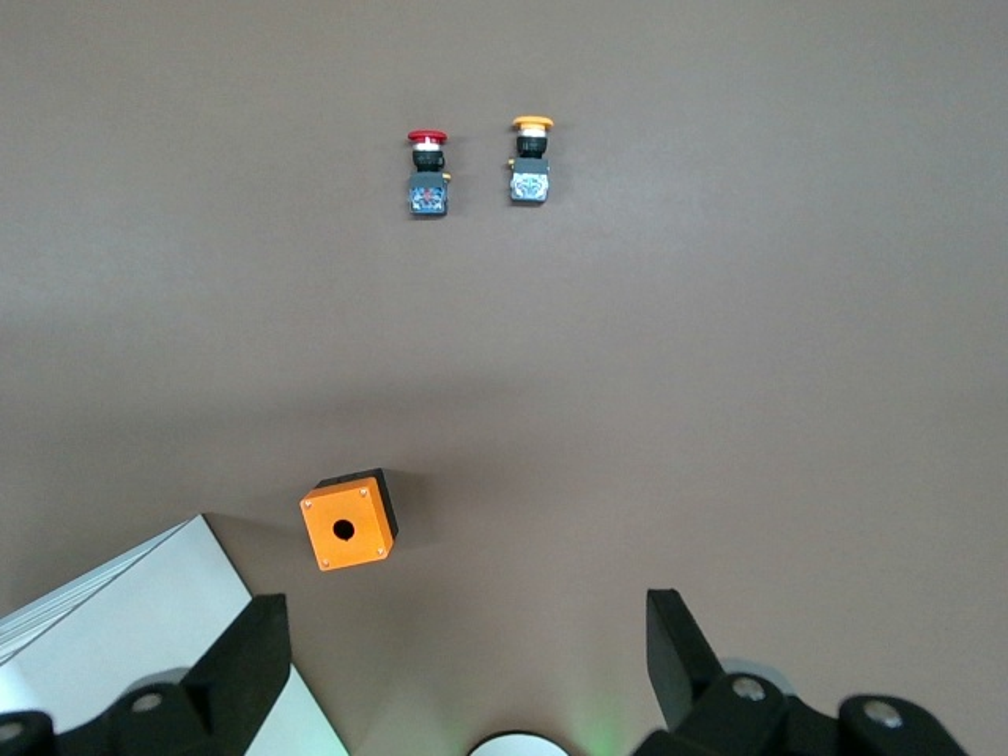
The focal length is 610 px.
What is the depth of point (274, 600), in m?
0.147
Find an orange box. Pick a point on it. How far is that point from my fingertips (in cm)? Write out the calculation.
Where the fingertips would meet: pixel (467, 602), depth: about 16.4 cm
Orange box: pixel (348, 512), depth: about 60.3 cm
Forward = object depth - fingertip depth = 60.3 - 16.4 = 43.9 cm
Right of the fingertips: about -14.6 cm
Down from the fingertips: about 7.1 cm
Distance = sqrt(forward^2 + right^2 + down^2) = sqrt(43.9^2 + (-14.6)^2 + 7.1^2) = 46.8 cm
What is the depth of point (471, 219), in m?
0.616
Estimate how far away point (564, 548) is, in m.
0.675
